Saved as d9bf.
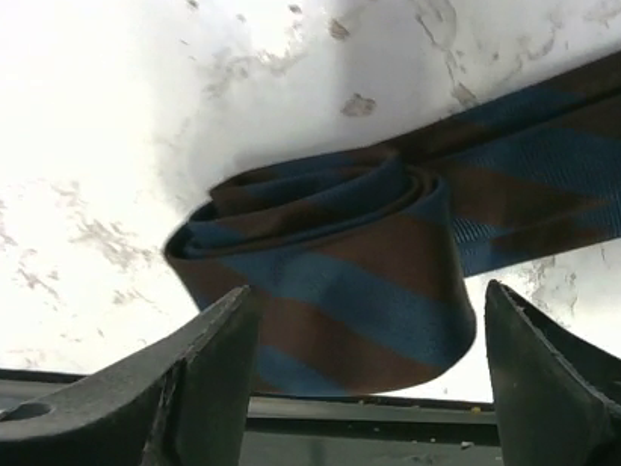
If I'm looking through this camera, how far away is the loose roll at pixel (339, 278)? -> 16.5cm
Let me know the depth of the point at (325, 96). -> 19.2cm
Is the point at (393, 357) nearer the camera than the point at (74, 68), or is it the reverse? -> The point at (393, 357)
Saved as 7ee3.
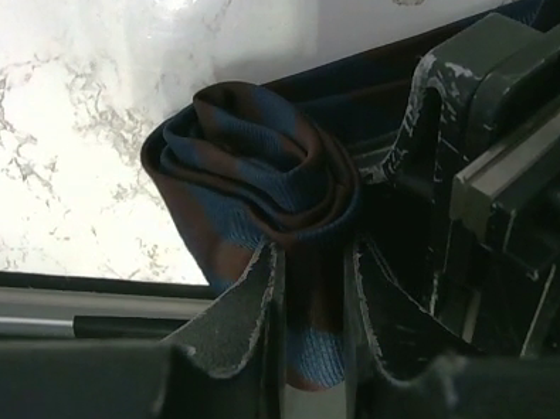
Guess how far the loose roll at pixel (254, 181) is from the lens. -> 14.6cm
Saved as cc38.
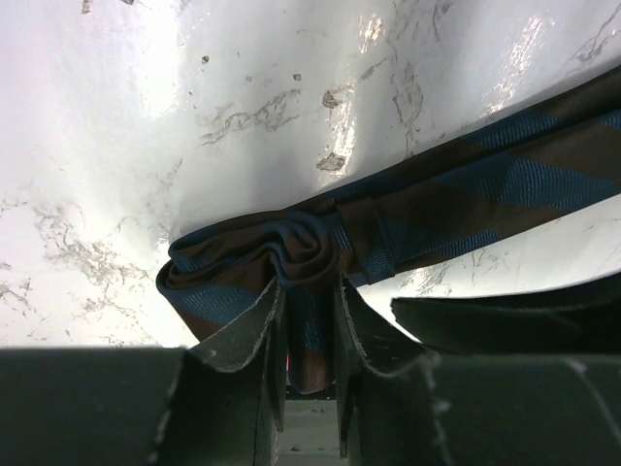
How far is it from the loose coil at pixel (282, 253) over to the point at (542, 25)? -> 12.2cm
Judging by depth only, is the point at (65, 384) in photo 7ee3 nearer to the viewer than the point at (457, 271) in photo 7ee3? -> Yep
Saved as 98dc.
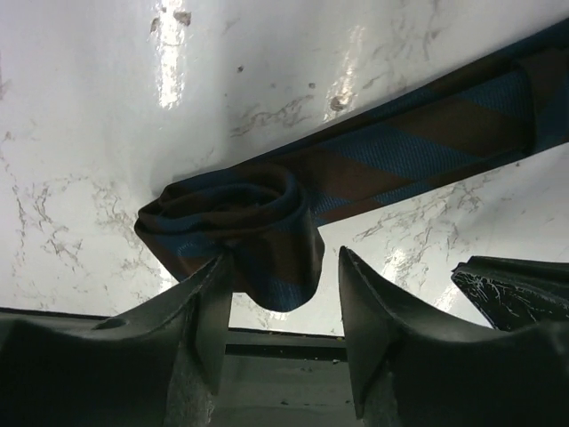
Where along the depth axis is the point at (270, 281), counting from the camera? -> 14.0cm
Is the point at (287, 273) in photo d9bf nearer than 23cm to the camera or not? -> Yep
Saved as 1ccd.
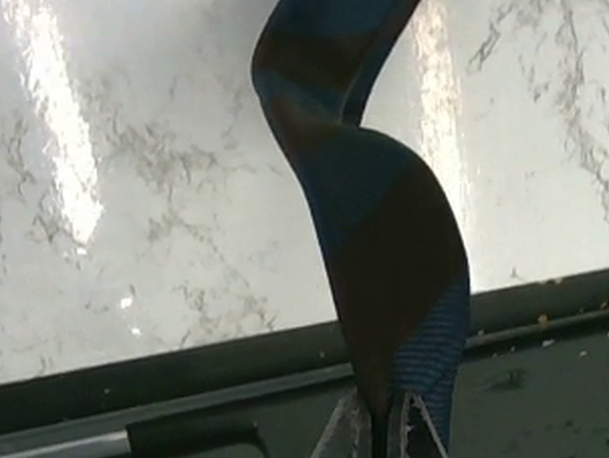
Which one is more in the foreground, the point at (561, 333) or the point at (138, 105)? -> The point at (138, 105)
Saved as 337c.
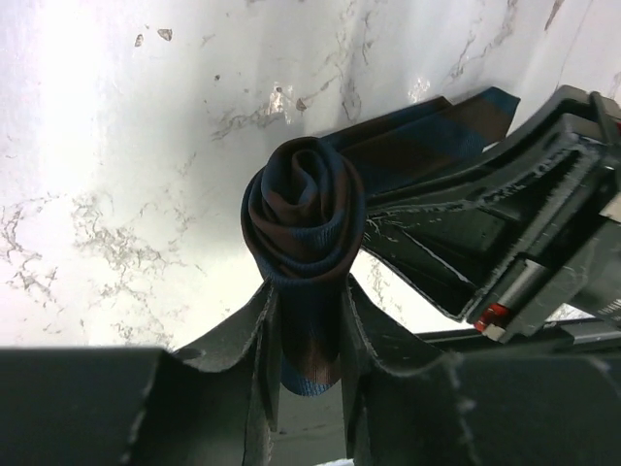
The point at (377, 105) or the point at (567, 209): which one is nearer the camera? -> The point at (567, 209)
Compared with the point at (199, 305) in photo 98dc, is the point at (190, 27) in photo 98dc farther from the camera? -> Yep
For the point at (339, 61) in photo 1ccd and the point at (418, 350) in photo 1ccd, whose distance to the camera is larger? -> The point at (339, 61) in photo 1ccd
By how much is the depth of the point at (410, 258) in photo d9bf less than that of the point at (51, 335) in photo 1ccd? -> 14.7cm
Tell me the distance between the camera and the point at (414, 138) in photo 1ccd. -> 30.7cm
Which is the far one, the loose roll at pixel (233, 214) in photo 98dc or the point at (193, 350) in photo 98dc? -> The loose roll at pixel (233, 214) in photo 98dc
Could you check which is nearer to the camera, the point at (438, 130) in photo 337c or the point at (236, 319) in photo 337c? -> The point at (236, 319) in photo 337c
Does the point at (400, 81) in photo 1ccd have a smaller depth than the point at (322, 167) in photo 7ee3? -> Nope
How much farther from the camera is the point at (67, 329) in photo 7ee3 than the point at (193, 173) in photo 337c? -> 7.9cm
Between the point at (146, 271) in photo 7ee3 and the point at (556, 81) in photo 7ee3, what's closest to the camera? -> The point at (556, 81) in photo 7ee3
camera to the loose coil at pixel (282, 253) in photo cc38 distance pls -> 14.0cm
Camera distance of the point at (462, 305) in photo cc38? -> 15.2cm
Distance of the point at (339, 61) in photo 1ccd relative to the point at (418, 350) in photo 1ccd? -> 15.8cm
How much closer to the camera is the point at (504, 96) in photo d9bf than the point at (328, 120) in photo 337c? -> 3.0cm
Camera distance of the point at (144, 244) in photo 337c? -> 20.5cm
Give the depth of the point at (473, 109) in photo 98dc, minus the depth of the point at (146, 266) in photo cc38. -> -2.4cm
